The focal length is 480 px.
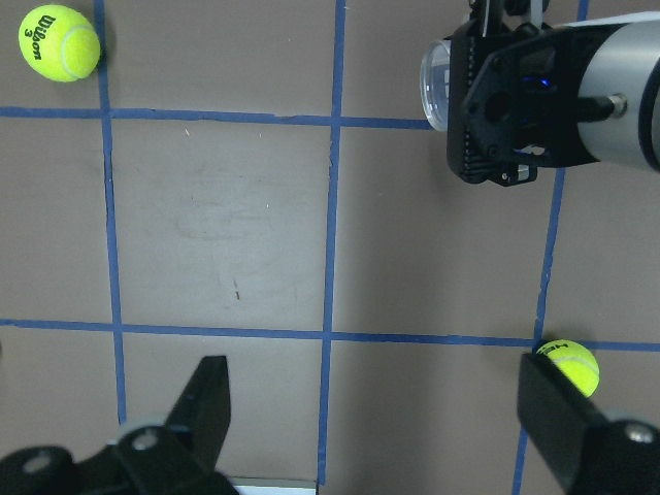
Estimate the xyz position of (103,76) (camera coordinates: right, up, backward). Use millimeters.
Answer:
(-241, 174, -494)

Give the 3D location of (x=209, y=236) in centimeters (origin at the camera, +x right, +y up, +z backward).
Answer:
(-14.1, 1.0, -52.9)

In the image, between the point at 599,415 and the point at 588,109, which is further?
the point at 588,109

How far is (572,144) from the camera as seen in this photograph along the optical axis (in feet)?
0.852

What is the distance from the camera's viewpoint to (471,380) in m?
0.562

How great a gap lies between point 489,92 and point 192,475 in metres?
0.251

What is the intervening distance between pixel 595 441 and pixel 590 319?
499mm

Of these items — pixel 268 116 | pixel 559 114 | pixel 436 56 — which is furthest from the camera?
pixel 268 116

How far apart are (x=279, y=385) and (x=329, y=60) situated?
365 millimetres

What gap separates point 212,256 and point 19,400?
0.300 meters

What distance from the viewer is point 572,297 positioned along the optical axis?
21.26 inches

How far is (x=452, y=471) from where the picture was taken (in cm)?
58.7

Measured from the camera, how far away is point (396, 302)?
0.543 m

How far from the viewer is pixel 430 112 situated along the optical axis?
0.419 meters

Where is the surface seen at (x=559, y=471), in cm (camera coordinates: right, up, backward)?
(5.4, -5.5, -11.7)

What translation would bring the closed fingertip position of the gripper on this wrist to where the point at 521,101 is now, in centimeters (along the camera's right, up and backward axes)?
(9.1, 12.0, -11.2)

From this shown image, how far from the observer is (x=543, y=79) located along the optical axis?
0.265 m

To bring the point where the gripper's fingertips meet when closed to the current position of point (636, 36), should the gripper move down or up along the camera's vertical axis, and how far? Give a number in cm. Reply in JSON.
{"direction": "up", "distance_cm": 13.9}

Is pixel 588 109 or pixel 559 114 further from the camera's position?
pixel 559 114

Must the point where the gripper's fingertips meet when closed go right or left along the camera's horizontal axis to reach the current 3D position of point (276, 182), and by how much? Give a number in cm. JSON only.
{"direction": "left", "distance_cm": 7.7}

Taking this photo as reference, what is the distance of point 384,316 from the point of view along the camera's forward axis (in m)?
0.546

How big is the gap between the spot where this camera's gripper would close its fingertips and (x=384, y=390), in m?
0.429

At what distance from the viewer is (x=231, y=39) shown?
0.486m

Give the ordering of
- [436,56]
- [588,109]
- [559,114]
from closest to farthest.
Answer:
[588,109]
[559,114]
[436,56]

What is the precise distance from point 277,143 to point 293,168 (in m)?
0.030

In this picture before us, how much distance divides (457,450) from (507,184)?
36.3 cm

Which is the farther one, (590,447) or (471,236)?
(471,236)
